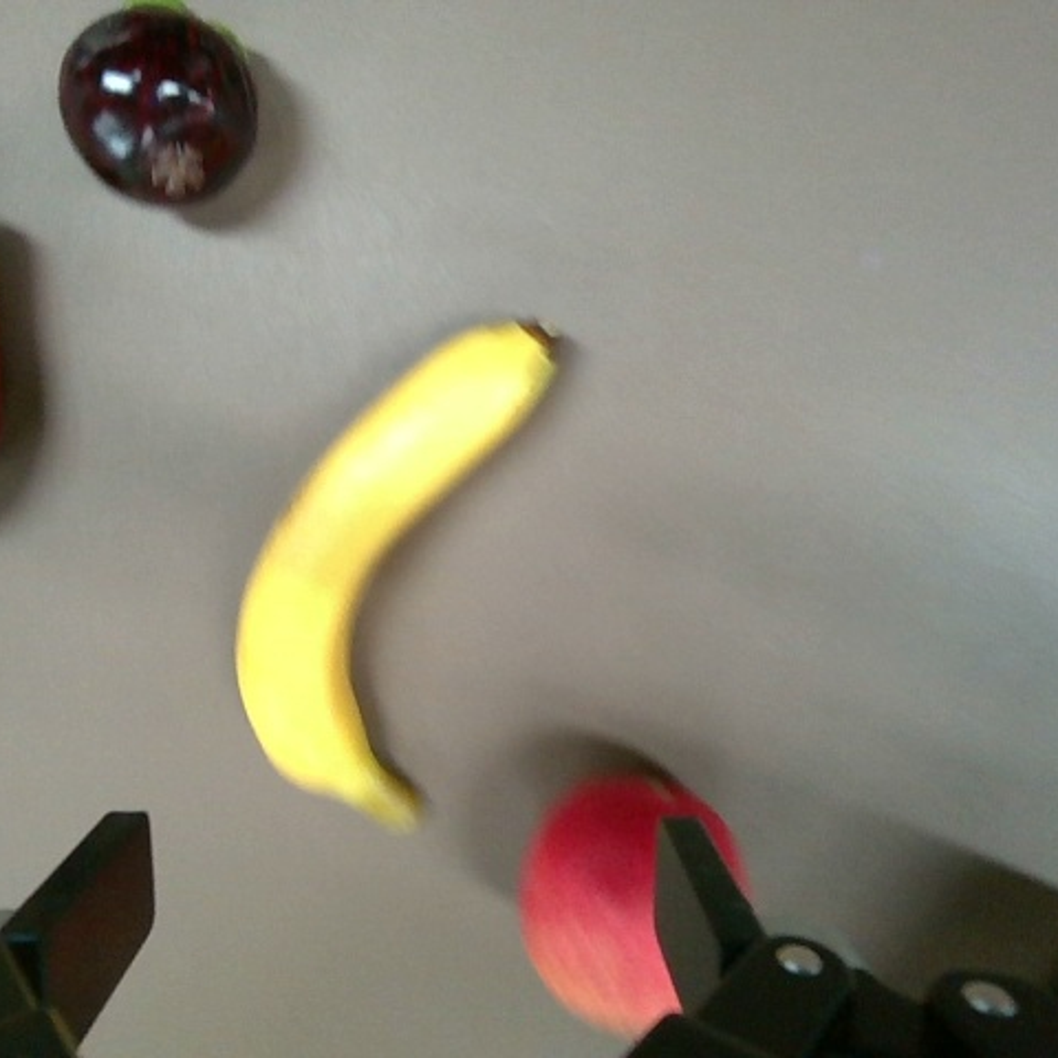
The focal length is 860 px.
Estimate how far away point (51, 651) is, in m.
0.35
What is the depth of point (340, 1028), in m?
0.36
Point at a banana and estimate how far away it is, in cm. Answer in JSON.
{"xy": [457, 406], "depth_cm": 27.4}
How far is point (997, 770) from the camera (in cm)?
29.7
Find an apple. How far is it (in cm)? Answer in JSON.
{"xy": [589, 865], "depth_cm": 26.4}
